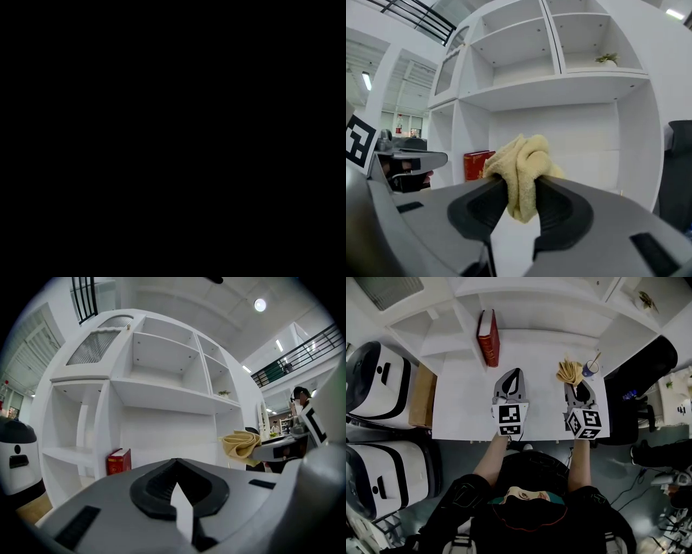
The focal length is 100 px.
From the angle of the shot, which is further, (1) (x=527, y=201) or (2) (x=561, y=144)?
(2) (x=561, y=144)

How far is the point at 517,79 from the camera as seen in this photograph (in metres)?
0.530

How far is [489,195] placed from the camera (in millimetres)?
76

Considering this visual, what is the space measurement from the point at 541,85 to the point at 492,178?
28.3cm

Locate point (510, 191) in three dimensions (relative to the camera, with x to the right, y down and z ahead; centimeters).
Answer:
(-0.9, 5.6, 10.3)

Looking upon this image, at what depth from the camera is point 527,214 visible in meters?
0.100

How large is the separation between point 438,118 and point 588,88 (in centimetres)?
76.1

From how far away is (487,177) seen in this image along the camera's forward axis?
0.101 meters

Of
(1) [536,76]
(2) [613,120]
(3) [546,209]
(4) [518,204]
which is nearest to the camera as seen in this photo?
(3) [546,209]

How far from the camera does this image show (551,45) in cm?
23.0

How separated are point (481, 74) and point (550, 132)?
498 mm

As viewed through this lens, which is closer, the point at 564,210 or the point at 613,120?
the point at 564,210

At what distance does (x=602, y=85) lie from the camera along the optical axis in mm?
229

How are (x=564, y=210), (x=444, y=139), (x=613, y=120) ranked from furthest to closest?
(x=444, y=139) → (x=613, y=120) → (x=564, y=210)

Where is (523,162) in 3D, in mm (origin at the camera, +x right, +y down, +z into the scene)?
(5, 25, 105)

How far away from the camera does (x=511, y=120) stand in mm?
563

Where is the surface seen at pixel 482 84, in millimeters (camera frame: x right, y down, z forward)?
(-209, -300, 505)

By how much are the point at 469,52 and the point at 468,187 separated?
1.957ft

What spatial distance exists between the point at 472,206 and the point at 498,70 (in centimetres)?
72.7

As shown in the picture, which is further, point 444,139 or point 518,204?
point 444,139

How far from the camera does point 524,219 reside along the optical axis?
0.332 ft

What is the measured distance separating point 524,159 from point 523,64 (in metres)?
0.625

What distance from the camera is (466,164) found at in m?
0.394
